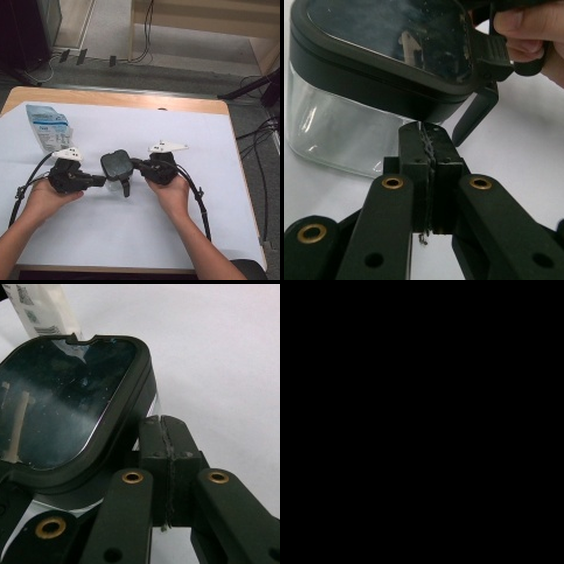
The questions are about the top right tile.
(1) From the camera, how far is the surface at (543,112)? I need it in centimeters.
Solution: 28.5 centimeters.
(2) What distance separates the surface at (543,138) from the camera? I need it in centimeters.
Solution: 26.0 centimeters.
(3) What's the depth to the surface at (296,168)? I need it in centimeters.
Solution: 13.6 centimeters.
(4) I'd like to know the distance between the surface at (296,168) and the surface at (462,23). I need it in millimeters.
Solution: 118 millimeters.
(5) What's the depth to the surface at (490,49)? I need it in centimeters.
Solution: 12.5 centimeters.
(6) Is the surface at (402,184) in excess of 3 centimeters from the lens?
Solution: Yes.
